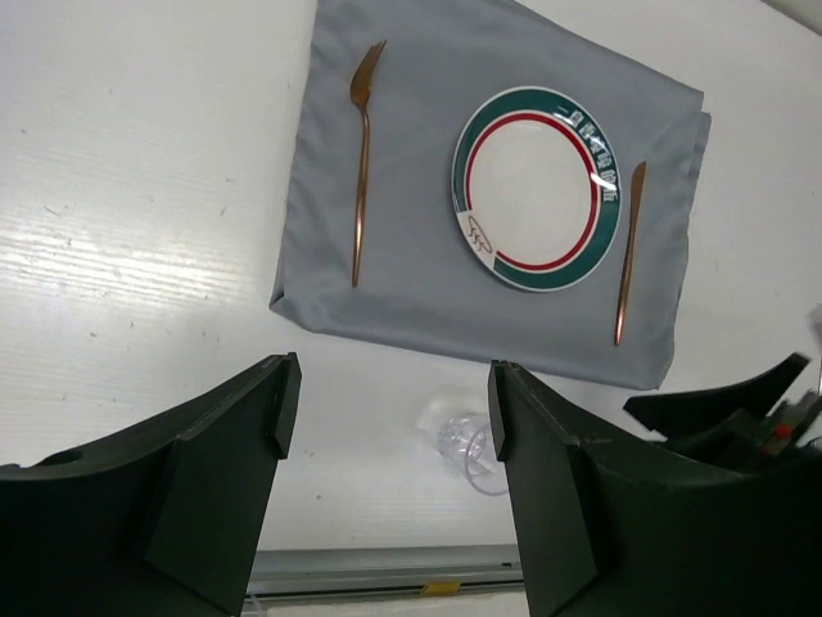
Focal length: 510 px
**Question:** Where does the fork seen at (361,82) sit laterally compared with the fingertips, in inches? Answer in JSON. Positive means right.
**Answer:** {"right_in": -1.6}

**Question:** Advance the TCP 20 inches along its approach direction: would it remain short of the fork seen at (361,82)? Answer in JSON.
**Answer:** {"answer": false}

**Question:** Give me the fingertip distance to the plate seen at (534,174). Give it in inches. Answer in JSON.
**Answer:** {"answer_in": 16.3}

